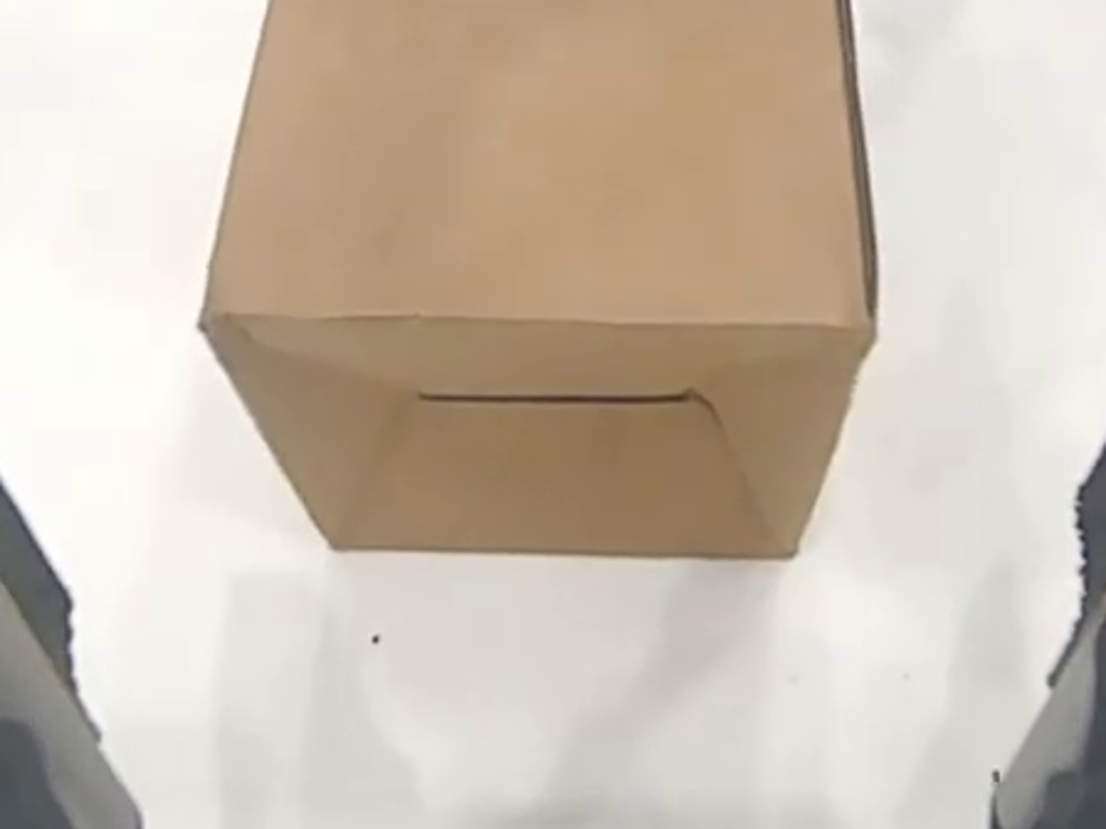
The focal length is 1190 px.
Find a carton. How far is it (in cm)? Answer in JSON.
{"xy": [556, 161], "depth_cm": 14.2}
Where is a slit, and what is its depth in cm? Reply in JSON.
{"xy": [561, 398], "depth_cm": 15.1}
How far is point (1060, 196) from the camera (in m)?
0.24
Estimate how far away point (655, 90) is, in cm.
14.8
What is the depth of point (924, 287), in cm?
22.8
